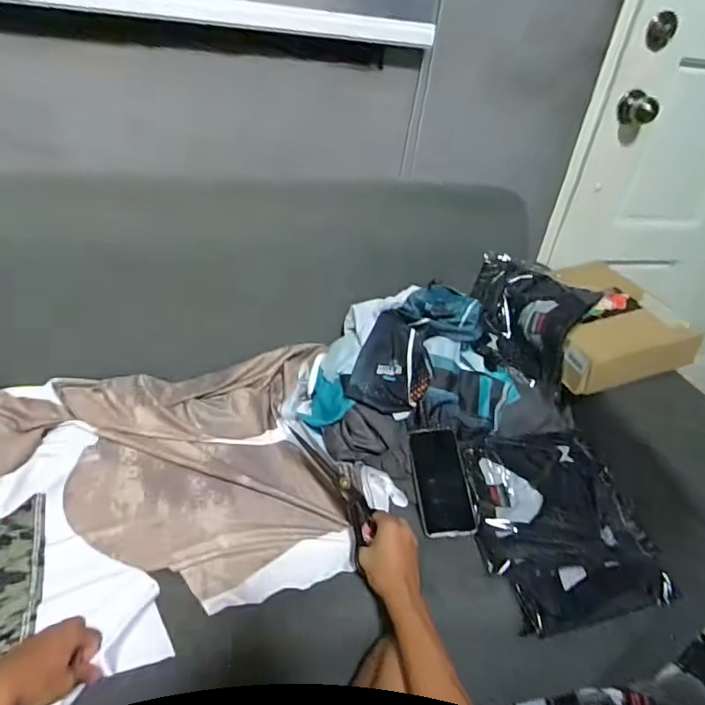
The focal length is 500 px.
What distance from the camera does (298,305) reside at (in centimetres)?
109.3

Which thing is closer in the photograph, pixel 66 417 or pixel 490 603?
pixel 490 603

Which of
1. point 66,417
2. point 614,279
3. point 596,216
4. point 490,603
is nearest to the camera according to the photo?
point 490,603

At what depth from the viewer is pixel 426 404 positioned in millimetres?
813

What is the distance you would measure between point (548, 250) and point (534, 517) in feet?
2.439

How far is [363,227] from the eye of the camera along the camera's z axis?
105.7cm

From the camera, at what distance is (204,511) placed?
72.2cm

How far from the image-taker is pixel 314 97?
3.026 ft

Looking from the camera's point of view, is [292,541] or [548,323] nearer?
[292,541]

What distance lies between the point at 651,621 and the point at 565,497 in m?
0.517

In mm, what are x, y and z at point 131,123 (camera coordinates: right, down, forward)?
(-405, -420, 915)

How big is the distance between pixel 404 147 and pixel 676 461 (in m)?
0.741

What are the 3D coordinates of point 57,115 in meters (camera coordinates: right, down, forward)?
(-0.517, -0.415, 0.875)

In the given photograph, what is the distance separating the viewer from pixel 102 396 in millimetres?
880

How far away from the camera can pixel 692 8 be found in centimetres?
104.1

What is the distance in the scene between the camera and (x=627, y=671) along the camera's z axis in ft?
3.284

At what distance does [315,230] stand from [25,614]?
2.559 ft

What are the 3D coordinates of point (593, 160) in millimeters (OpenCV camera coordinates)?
(543, -432, 1122)

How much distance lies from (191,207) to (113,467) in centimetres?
52.7

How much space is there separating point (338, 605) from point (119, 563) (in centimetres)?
29.5

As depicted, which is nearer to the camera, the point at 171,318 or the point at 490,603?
the point at 490,603

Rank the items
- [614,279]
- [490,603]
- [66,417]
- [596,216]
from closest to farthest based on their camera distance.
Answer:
[490,603], [66,417], [614,279], [596,216]

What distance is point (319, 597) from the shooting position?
2.265 feet
